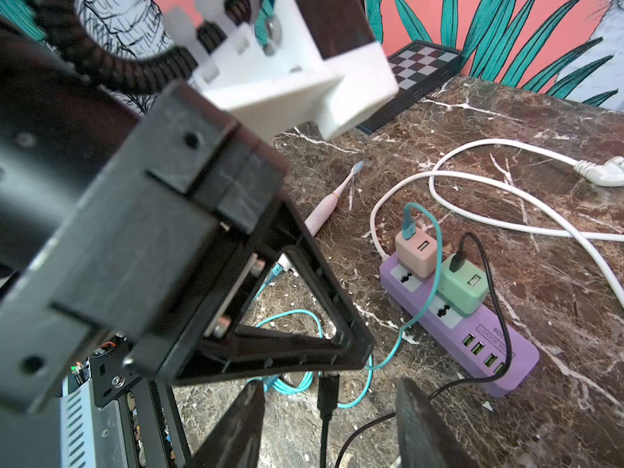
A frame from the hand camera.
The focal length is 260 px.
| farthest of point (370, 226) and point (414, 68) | Point (414, 68). |
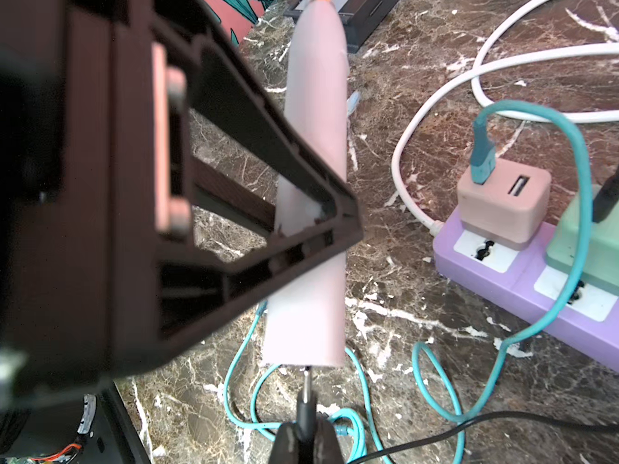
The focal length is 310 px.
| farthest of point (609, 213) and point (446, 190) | Point (446, 190). |
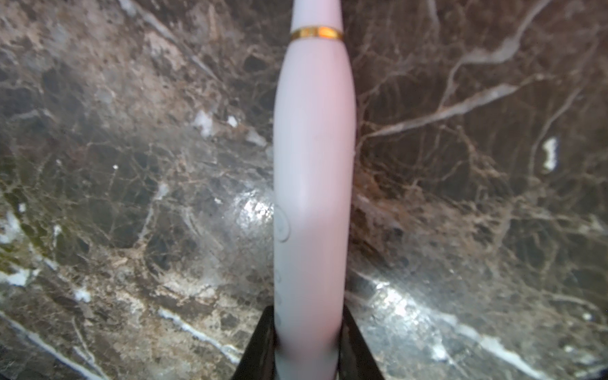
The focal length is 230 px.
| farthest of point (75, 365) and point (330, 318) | Point (75, 365). |
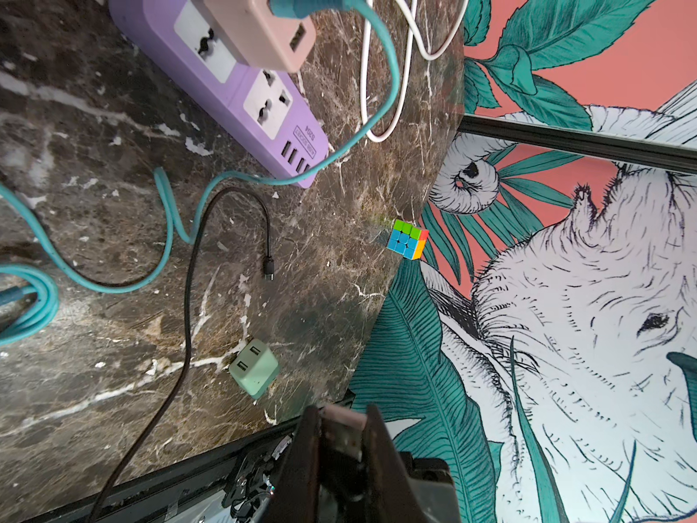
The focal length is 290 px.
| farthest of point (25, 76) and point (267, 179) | Point (267, 179). |
